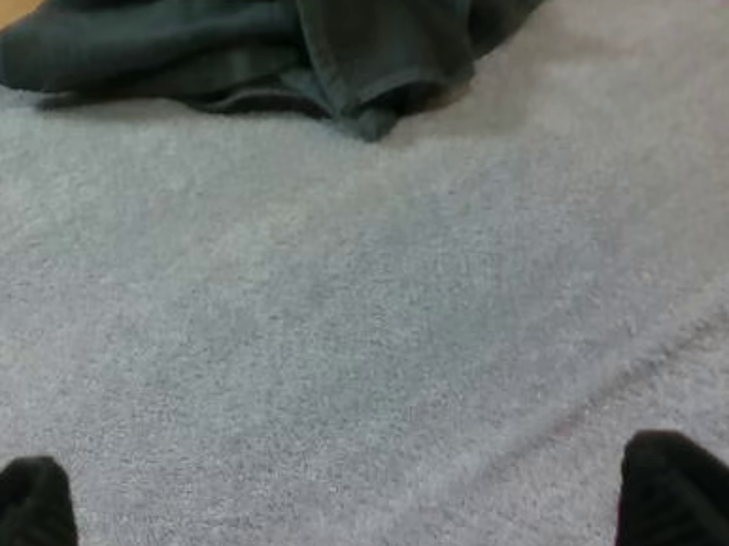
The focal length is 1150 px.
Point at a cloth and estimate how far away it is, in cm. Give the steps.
Pixel: (240, 16)
Opposite edges: (43, 5), (501, 40)
Size in pixels = sqrt((501 - 43)^2 + (40 - 5)^2) = 459 px
True size ≈ 26.8 cm
Distance from the camera = focal length * true size / size in pixels = 1150 * 26.8 / 459 = 67.1 cm
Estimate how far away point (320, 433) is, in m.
0.464
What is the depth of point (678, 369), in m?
0.479
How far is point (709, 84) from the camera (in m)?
0.643
